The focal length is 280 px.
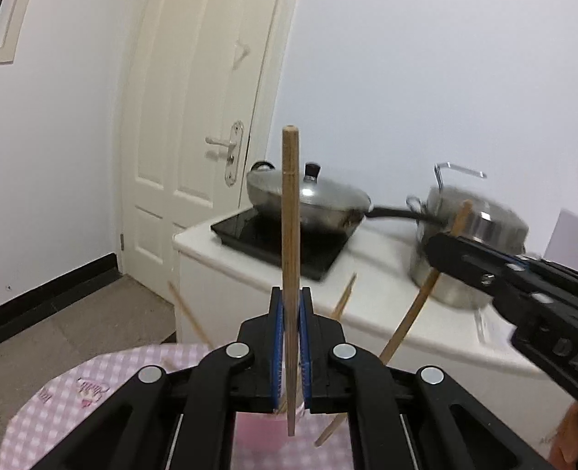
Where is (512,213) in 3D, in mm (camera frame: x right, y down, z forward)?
(518, -44, 508)

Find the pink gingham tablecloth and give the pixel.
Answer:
(60,406)

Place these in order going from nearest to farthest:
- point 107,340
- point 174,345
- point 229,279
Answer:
point 174,345 < point 229,279 < point 107,340

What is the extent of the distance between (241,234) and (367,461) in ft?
1.952

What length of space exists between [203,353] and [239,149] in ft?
2.623

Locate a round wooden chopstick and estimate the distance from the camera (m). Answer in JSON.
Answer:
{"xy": [290, 218], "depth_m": 0.090}

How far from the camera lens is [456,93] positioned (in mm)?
685

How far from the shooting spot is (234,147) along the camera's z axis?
1.034m

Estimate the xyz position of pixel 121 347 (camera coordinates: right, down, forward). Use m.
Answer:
(-0.801, 0.543, 1.113)

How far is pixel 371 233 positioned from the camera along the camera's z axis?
90.3cm

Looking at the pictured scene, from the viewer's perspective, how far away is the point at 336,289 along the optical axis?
0.565 meters

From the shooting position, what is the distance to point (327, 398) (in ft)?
0.219

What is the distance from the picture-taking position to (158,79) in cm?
110.5

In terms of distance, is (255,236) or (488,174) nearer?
(255,236)

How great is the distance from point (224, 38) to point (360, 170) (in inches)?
29.92

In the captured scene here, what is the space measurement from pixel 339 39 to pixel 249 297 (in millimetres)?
838

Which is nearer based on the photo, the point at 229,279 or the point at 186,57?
the point at 229,279

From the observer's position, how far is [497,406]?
412 mm

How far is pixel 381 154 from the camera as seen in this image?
844 millimetres
